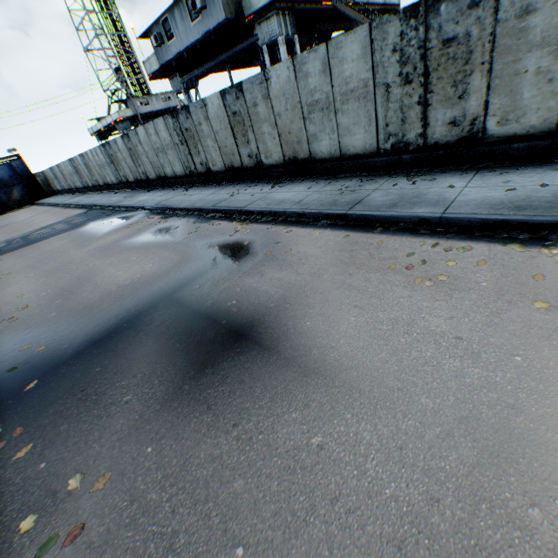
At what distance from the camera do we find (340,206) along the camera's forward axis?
6.66 m

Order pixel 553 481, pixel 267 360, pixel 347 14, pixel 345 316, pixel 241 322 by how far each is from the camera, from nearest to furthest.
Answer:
pixel 553 481
pixel 267 360
pixel 345 316
pixel 241 322
pixel 347 14

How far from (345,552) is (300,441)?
77 centimetres

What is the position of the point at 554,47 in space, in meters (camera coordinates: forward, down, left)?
(5.02, -4.16, -4.95)

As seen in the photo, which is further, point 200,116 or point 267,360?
point 200,116

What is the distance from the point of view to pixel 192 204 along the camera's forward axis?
1113cm

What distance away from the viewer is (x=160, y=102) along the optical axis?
37.5 metres

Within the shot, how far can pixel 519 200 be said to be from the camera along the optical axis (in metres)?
4.71

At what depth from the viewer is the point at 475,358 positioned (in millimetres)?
2691

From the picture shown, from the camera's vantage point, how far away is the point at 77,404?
139 inches

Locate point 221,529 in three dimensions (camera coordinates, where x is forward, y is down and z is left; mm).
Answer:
(2051, 1842, 420)

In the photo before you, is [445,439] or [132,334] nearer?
[445,439]

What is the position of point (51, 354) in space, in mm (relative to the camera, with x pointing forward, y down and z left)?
(4684, 1266, 3827)

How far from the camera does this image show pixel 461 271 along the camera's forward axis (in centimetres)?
383

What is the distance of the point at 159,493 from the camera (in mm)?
2377

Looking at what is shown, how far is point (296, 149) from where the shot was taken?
9.75 m

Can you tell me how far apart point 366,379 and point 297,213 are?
204 inches

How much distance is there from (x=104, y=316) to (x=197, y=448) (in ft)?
12.6

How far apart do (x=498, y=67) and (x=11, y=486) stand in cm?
988

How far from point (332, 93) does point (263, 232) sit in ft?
15.2

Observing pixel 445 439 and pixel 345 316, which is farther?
pixel 345 316

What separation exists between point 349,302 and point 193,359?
2.24 meters

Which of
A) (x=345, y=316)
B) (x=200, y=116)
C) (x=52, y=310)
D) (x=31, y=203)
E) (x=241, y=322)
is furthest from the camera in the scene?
(x=31, y=203)
